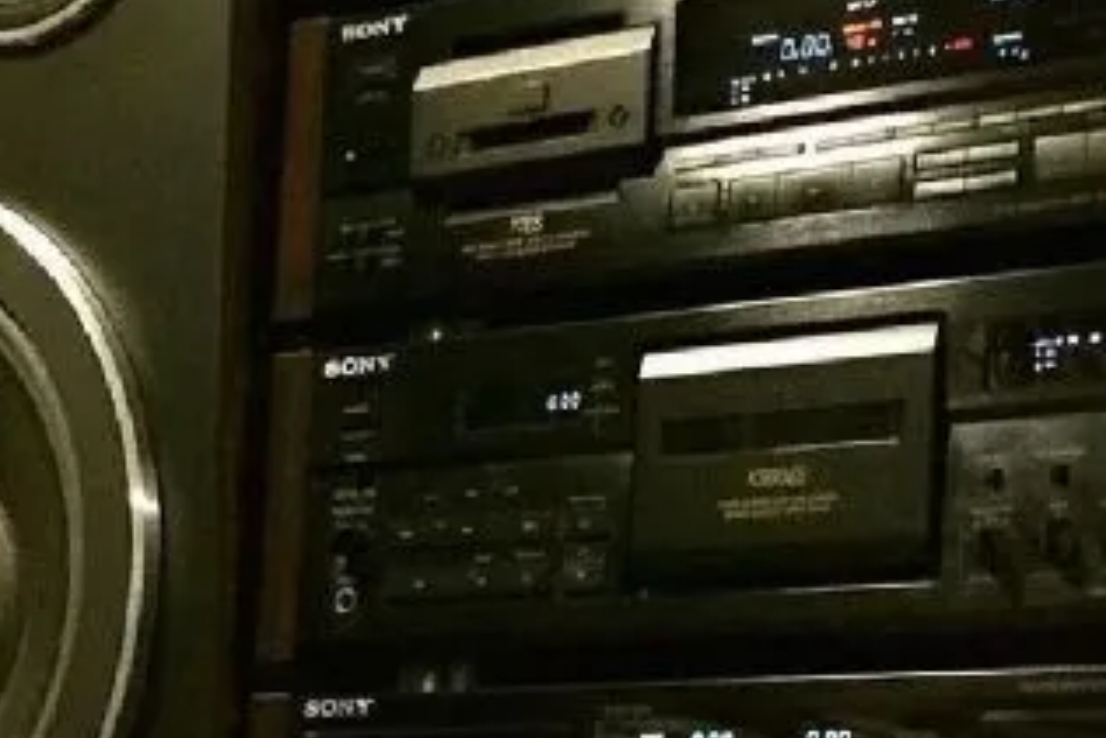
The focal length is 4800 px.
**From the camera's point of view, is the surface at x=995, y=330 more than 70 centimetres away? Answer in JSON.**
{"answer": true}

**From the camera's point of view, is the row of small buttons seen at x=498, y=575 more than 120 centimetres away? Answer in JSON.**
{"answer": true}

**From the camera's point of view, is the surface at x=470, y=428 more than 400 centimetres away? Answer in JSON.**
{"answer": false}

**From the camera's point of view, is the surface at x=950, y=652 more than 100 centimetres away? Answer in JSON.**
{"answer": true}

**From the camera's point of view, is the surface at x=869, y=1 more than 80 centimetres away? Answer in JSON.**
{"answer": true}

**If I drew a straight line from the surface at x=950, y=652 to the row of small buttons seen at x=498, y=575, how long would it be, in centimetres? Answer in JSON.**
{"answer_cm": 16.7}

